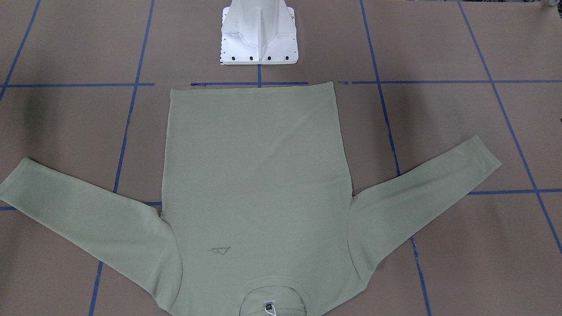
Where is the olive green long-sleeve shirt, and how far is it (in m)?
(255, 214), 0.813 m
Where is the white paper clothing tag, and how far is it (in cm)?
(270, 309), 71.8 cm
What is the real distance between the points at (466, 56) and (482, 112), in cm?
23.0
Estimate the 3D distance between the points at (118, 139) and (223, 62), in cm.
41.3
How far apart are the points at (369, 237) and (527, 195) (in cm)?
49.6
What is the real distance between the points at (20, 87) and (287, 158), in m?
0.86
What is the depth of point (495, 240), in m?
0.81
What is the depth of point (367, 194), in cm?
84.2
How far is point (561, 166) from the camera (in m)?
0.92
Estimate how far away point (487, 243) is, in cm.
81.2
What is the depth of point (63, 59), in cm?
100.7
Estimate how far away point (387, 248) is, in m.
0.79
